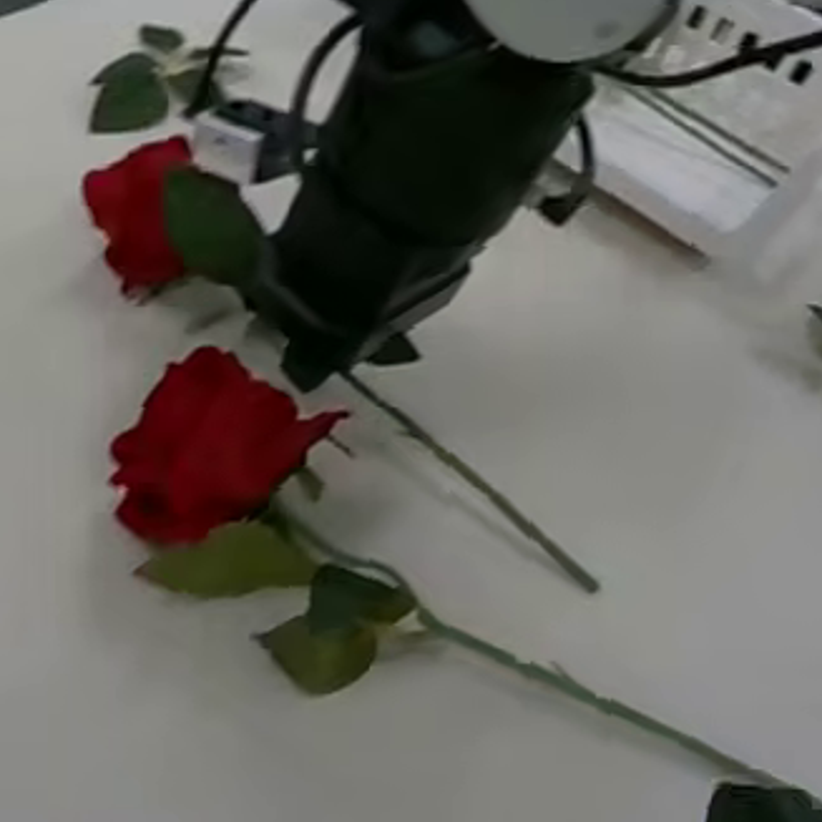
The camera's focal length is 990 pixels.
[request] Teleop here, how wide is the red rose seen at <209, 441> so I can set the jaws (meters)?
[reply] It measures about 0.078 m.
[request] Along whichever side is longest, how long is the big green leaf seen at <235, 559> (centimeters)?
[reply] Probably 6.2 cm.
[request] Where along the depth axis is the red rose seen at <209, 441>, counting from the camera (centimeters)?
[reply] Estimated at 36.7 cm.
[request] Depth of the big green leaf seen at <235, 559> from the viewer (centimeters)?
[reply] Roughly 37.4 cm.
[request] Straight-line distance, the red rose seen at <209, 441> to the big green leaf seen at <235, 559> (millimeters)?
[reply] That's roughly 47 mm.
